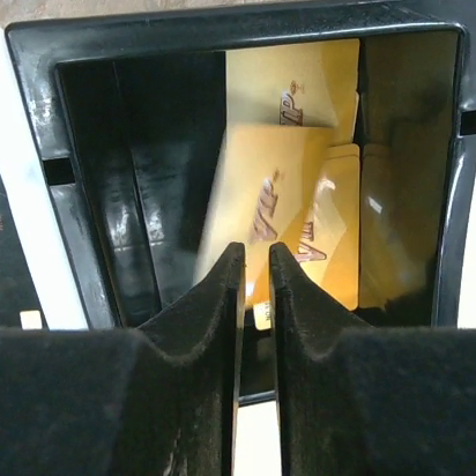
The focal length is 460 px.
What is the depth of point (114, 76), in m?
0.175
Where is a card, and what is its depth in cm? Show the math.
Location: (300, 83)
Endpoints: (227, 91), (355, 91)
Apparent span = 355 - 227 = 128 px
Actual span ≈ 5.3 cm
Depth = focal length · actual span / apparent span = 460 · 5.3 / 128 = 19.0 cm
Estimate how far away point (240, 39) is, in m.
0.107
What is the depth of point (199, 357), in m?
0.055
